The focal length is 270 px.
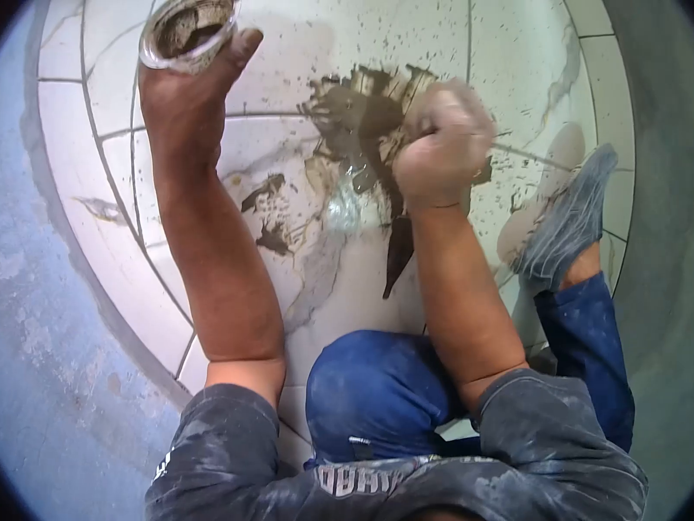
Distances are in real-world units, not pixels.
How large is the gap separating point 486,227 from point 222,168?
35.0 centimetres

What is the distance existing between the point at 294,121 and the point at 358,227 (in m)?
0.14

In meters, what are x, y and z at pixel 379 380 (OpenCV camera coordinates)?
(0.033, 0.126, 0.259)

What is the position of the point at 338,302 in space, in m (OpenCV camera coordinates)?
(-0.011, 0.055, 0.353)

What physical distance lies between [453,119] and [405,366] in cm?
25.6

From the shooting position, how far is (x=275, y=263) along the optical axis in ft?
1.03

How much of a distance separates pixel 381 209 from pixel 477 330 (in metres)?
0.17

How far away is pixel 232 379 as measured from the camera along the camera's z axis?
0.755 feet

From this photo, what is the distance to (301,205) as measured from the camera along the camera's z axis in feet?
0.95

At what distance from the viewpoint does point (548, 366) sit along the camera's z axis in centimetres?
48.1

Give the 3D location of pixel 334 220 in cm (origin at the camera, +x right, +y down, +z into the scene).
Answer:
(-1.4, -4.5, 30.4)

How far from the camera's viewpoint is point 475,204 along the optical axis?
32.8 cm

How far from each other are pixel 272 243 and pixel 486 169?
28.9 cm

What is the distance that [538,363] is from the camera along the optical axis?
50.6cm

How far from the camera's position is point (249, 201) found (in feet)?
0.91

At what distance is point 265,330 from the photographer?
265 mm

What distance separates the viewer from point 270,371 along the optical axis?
0.883 feet
